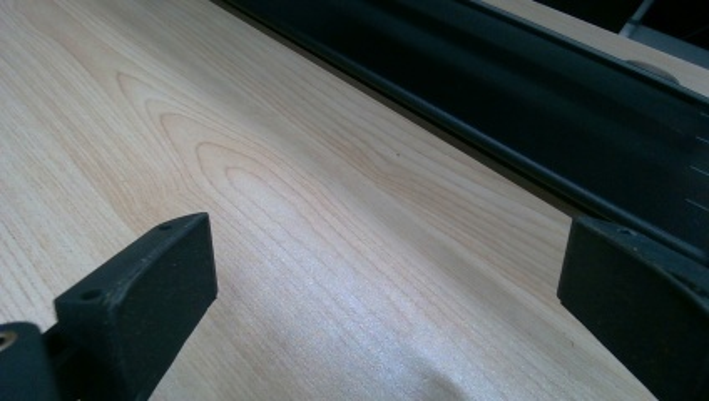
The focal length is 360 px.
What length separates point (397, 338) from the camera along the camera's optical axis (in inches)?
6.72

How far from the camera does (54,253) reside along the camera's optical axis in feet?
0.562

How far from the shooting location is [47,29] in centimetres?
30.4

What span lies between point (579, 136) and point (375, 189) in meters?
0.174

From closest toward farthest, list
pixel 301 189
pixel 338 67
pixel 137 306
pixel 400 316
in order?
1. pixel 137 306
2. pixel 400 316
3. pixel 301 189
4. pixel 338 67

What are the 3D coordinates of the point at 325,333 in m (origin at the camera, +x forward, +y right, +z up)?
(0.167, -0.014, -0.061)

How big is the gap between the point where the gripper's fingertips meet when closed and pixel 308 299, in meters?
0.083

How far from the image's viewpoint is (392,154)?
264mm

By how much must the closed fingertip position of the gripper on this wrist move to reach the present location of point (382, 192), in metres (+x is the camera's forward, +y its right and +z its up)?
(0.122, 0.009, 0.011)

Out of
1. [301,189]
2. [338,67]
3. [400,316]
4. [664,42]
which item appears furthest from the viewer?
[664,42]

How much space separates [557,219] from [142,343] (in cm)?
24.8

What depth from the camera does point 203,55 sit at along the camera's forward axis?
31.6 centimetres

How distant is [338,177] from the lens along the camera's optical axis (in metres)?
0.238

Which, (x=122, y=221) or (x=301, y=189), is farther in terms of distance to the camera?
(x=301, y=189)

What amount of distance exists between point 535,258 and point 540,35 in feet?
1.056

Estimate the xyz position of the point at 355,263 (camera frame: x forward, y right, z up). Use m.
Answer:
(0.195, 0.000, -0.034)

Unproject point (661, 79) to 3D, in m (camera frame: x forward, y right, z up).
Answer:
(0.364, 0.309, 0.122)

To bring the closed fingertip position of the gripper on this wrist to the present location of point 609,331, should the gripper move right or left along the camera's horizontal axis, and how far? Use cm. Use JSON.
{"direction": "right", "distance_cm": 4.6}

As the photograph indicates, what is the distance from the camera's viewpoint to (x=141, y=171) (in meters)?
0.215

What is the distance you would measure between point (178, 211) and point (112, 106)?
0.113m

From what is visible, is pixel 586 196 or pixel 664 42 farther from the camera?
pixel 664 42

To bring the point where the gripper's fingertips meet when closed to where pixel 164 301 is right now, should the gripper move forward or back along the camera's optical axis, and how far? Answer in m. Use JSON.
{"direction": "back", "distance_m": 0.040}

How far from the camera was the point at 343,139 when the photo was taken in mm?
266

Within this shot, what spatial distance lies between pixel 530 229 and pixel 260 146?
0.611 feet

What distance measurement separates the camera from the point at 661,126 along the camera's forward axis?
31.2 centimetres

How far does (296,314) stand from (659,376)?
13.5 centimetres

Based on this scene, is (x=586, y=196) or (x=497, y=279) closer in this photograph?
(x=497, y=279)
